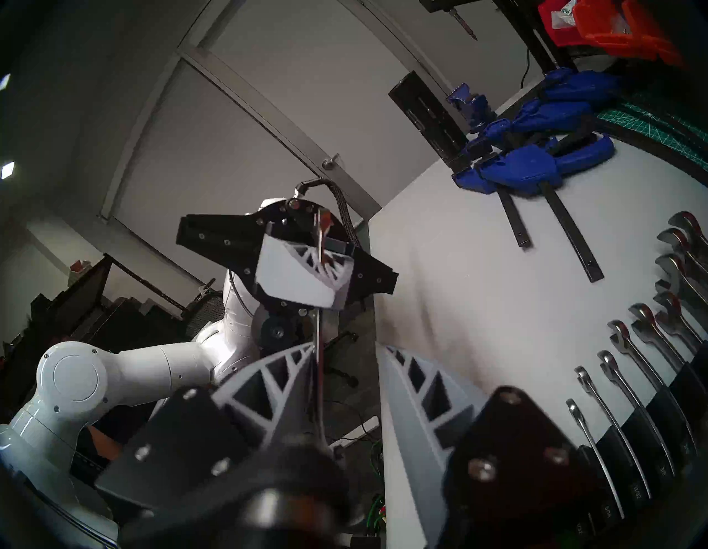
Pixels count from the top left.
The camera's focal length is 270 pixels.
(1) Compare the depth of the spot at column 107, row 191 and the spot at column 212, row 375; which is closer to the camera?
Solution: spot at column 212, row 375
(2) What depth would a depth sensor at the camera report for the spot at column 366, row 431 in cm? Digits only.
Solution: 140
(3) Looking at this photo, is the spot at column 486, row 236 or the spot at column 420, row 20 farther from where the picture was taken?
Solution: spot at column 420, row 20
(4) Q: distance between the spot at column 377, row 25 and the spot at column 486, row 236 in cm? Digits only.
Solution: 205
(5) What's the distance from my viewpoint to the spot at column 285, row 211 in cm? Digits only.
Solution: 18
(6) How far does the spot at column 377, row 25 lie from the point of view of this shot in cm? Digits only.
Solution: 159
